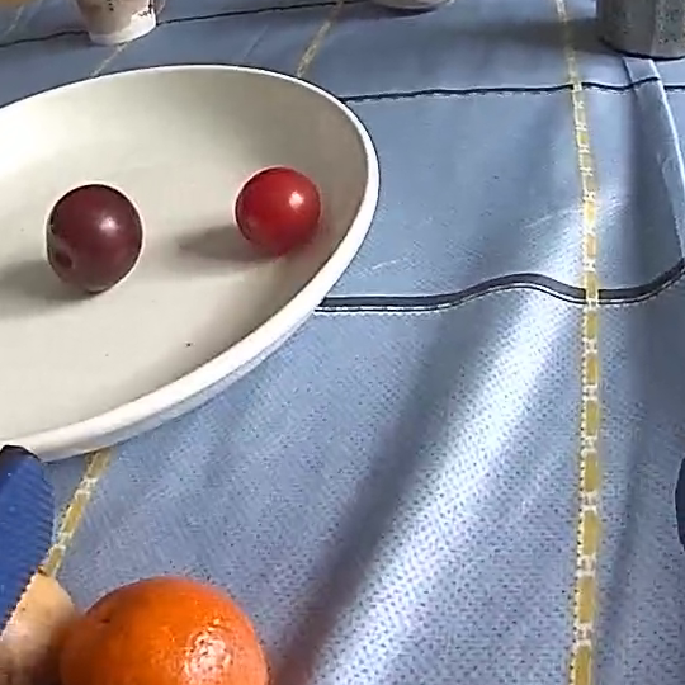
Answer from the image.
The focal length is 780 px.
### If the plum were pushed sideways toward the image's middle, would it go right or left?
right

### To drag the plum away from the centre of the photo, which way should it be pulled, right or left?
left

